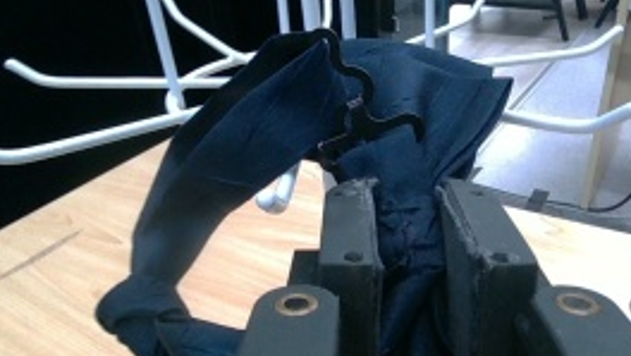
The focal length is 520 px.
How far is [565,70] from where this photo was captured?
8.175 feet

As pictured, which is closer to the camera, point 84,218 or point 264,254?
point 264,254

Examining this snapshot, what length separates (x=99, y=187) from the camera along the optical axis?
569mm

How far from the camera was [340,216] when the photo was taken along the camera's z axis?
0.296 feet

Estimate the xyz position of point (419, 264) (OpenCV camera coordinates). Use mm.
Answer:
(20, 16, 95)

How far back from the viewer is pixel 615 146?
1544 millimetres

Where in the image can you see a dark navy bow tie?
(386, 139)

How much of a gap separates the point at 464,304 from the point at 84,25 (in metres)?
1.253

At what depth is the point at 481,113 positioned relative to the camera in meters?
0.118

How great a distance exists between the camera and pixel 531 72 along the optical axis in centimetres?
250.9

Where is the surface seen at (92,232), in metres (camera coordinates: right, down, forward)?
(-0.202, 0.051, 0.493)

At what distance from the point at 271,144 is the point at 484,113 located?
0.162ft

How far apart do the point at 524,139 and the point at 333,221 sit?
2016mm

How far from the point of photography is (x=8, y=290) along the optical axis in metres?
0.434

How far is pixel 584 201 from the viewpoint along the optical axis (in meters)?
1.518

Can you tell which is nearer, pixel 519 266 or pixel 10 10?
pixel 519 266

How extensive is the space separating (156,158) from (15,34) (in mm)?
635
